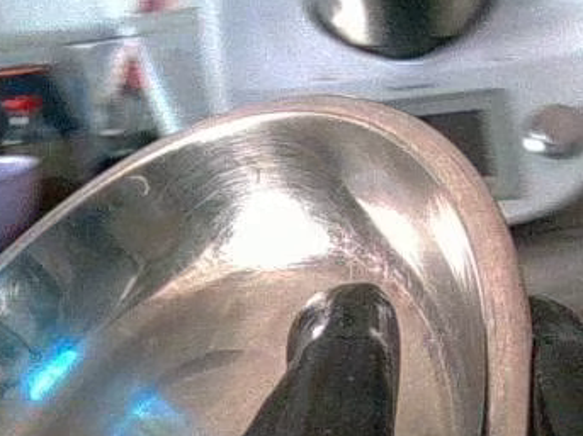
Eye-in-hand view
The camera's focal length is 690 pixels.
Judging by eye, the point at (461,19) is 19.1 inches from the camera.
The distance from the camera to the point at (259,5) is 20.6 inches.
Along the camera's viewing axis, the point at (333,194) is 5.9 inches out.
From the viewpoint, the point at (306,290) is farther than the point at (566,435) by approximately 3.9 inches.
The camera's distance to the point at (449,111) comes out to 18.4 inches.
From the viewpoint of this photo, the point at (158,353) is 7.2 inches away.
